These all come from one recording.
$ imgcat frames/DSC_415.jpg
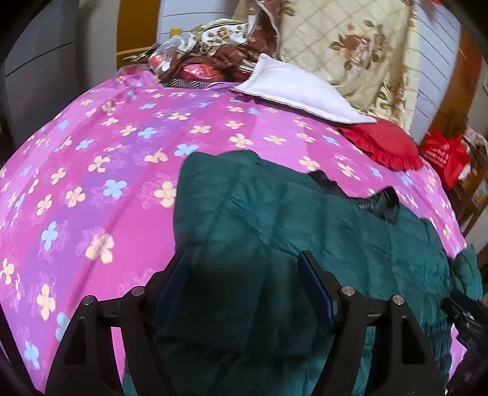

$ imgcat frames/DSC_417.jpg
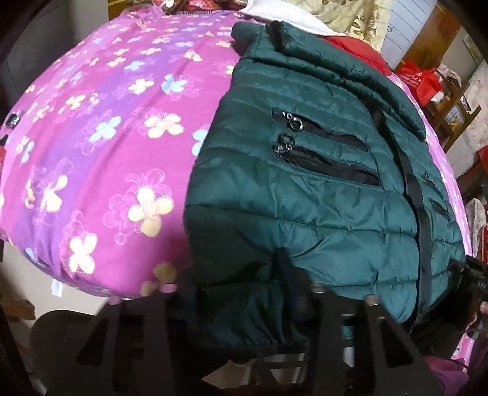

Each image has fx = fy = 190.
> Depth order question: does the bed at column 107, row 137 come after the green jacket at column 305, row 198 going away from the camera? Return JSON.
{"answer": true}
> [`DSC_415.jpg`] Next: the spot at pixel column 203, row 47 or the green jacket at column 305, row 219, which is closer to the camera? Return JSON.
{"answer": "green jacket at column 305, row 219"}
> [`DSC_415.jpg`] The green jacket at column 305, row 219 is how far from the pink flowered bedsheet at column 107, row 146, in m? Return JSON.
{"answer_m": 0.347}
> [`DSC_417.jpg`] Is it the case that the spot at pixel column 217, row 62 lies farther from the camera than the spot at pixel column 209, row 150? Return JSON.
{"answer": true}
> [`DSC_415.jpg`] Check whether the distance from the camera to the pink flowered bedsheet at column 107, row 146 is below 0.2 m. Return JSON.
{"answer": false}
